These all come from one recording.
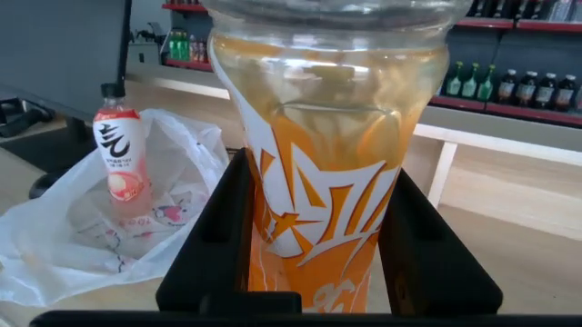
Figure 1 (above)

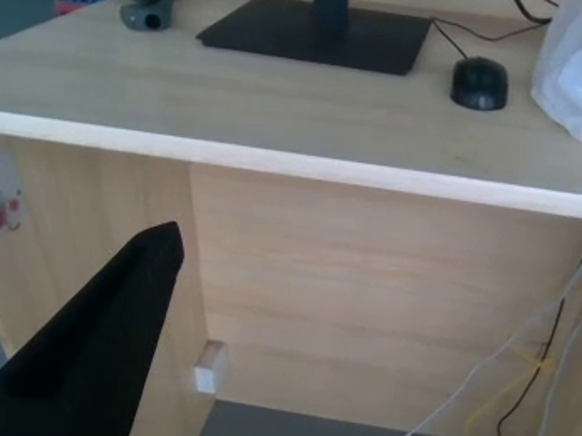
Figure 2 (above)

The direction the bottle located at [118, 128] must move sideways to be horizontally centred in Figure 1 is right.
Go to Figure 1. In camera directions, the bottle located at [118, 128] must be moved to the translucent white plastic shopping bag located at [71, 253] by 0.038 m left, 0.164 m down and 0.037 m back.
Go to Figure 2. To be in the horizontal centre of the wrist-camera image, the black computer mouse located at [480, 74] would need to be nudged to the left.
